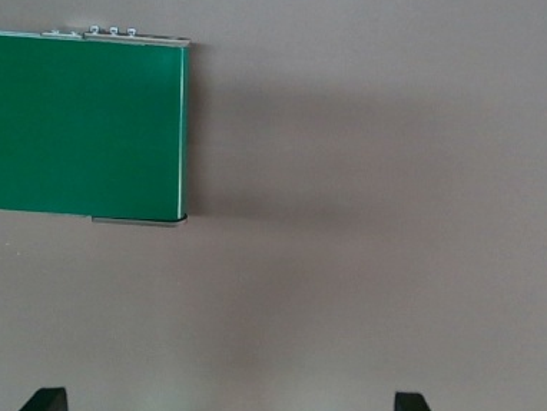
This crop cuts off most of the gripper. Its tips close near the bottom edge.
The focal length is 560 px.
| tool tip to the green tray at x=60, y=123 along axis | 303 millimeters |
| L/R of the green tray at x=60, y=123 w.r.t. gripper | left |
